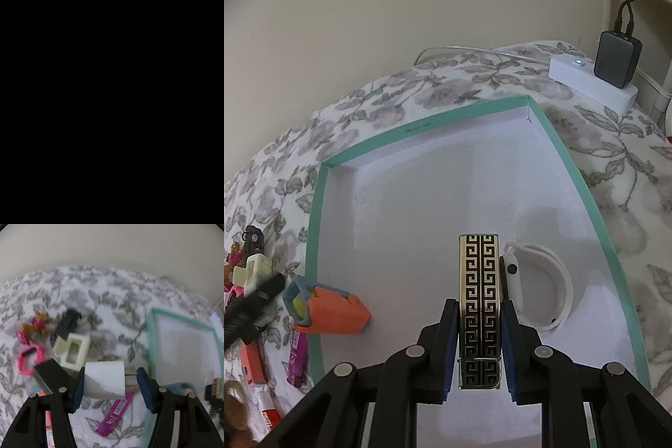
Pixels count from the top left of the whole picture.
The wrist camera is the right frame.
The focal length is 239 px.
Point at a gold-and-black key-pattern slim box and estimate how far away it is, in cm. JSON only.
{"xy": [478, 304], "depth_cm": 11.4}
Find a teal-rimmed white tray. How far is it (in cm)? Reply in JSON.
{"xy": [315, 223], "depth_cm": 18.8}
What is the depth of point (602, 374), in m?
0.065
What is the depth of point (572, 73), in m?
0.224
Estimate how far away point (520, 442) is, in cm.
12.3
